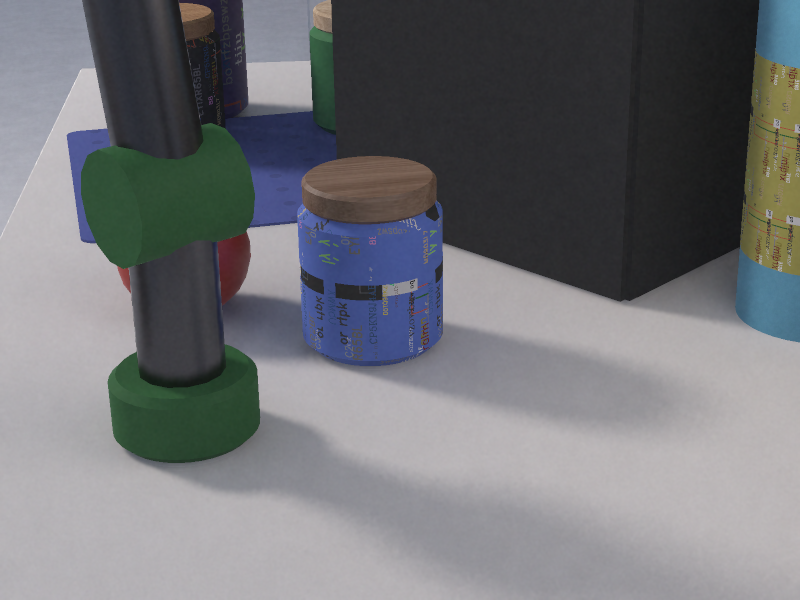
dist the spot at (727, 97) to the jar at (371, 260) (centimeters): 26.5
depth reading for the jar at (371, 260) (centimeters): 78.7
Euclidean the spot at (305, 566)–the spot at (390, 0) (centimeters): 43.4
